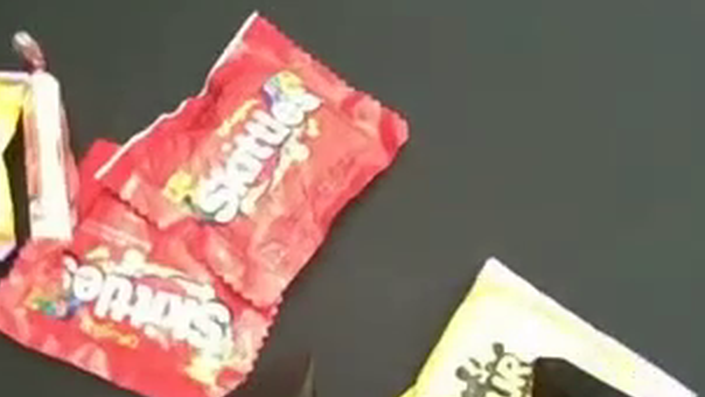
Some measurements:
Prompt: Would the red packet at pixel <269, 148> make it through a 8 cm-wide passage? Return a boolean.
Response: true

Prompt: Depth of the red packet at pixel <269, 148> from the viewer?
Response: The camera is separated from the red packet at pixel <269, 148> by 25.1 cm.

